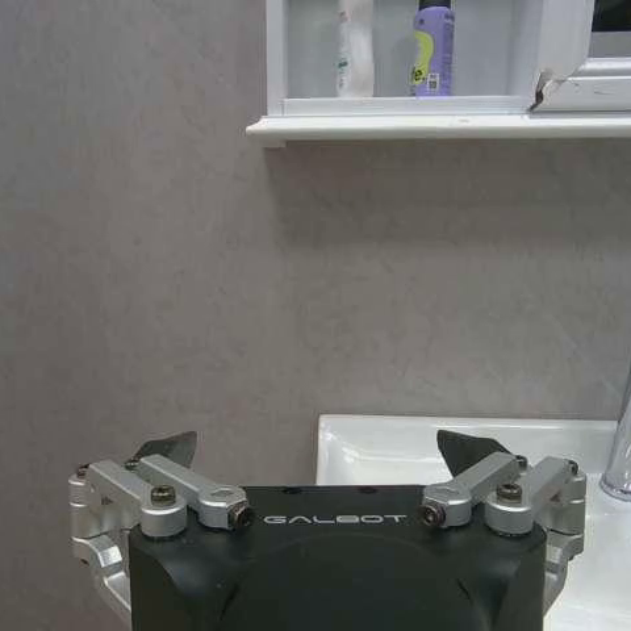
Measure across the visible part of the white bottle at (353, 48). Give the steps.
Real size ≈ 3.6 cm
Edges: (339, 48), (372, 48)
Size in pixels = 372 - 339 = 33 px
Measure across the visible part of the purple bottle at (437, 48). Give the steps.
Real size ≈ 3.8 cm
Edges: (417, 47), (452, 49)
Size in pixels = sqrt((452 - 417)^2 + (49 - 47)^2) = 35 px
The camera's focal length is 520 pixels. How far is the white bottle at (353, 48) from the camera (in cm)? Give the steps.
Depth = focal length * real size / size in pixels = 520 * 3.6 / 33 = 56.7 cm
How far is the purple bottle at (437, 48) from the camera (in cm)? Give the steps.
Depth = focal length * real size / size in pixels = 520 * 3.8 / 35 = 56.5 cm
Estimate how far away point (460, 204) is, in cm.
66.2
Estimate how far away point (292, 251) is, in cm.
69.5
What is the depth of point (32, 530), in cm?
84.4
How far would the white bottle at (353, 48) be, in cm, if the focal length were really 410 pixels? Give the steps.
Depth = focal length * real size / size in pixels = 410 * 3.6 / 33 = 44.7 cm
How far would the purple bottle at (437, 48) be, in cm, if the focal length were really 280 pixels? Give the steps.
Depth = focal length * real size / size in pixels = 280 * 3.8 / 35 = 30.4 cm
